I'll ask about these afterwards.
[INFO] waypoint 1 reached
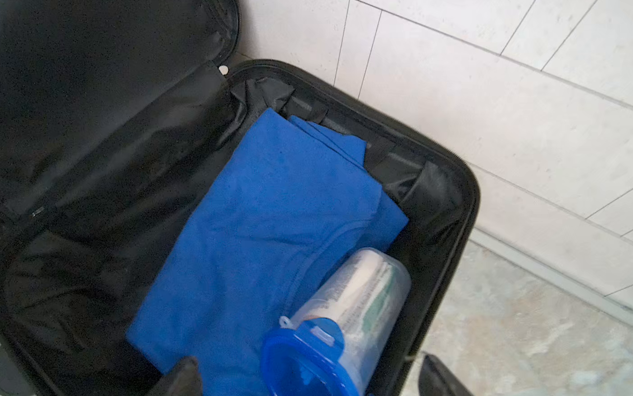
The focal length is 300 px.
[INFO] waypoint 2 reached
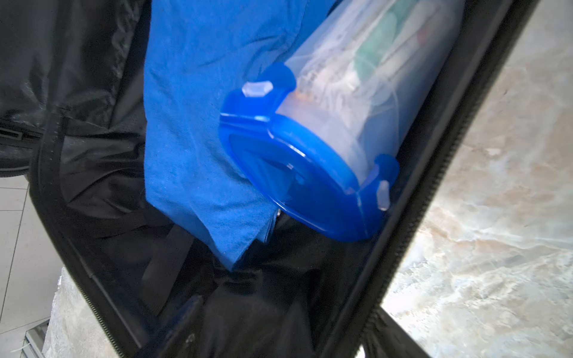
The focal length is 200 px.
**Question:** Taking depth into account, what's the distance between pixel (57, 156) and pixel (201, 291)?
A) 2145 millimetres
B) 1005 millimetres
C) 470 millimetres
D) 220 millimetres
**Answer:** D

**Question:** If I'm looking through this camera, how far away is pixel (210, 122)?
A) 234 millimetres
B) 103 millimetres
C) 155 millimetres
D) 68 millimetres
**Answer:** C

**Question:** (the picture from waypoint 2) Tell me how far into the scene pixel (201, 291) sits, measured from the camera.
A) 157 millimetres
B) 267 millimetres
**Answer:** A

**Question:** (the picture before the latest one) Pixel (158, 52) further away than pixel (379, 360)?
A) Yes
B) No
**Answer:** A

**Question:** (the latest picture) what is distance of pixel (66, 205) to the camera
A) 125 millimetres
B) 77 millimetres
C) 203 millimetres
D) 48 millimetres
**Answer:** C

